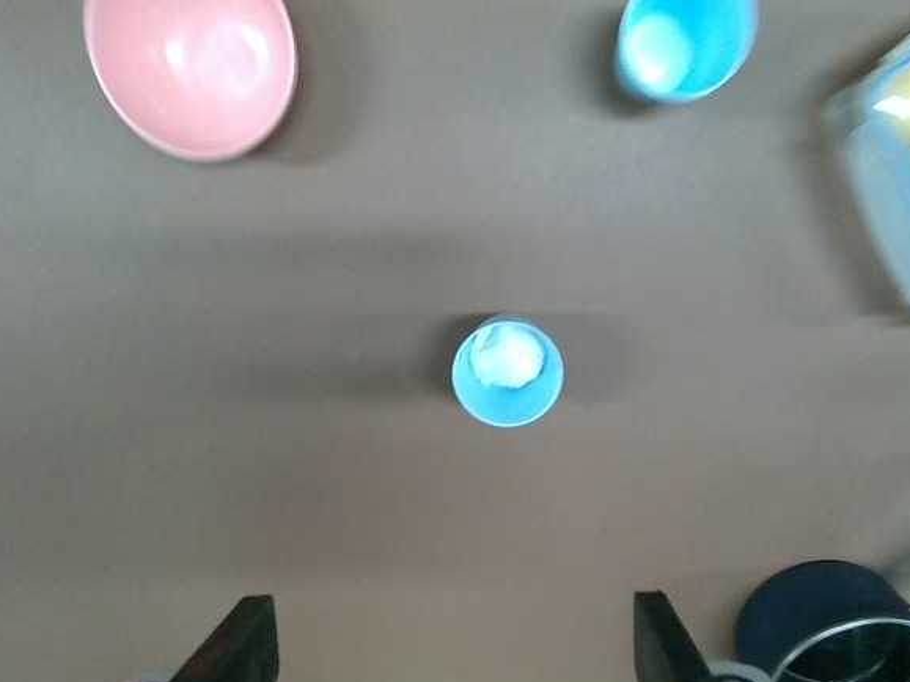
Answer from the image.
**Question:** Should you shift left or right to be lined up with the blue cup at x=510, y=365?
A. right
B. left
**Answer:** A. right

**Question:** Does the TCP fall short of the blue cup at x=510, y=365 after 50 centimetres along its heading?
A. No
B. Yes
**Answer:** A. No

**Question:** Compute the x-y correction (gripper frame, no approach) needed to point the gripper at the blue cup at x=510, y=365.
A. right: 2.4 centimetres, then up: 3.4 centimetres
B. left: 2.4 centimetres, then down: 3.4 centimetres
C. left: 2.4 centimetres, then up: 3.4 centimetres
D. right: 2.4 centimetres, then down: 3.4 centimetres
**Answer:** A. right: 2.4 centimetres, then up: 3.4 centimetres

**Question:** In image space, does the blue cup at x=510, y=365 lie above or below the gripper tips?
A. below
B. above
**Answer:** B. above

